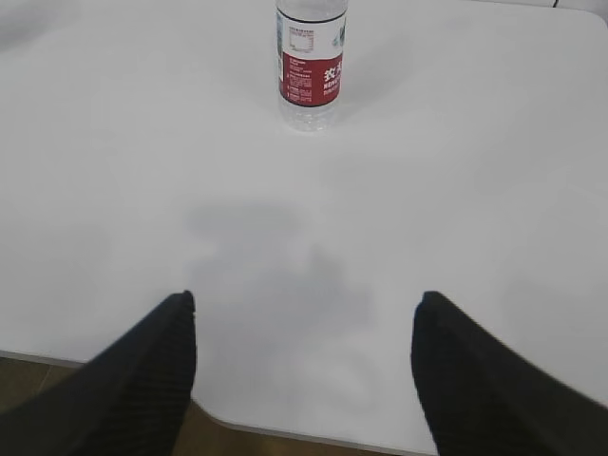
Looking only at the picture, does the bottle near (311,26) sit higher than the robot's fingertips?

Yes.

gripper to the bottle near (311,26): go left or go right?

Right.

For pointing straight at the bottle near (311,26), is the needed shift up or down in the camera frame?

Up.

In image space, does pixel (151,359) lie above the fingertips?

No.

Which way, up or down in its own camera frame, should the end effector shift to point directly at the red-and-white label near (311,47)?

Up.

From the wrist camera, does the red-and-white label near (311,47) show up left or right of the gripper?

Right.

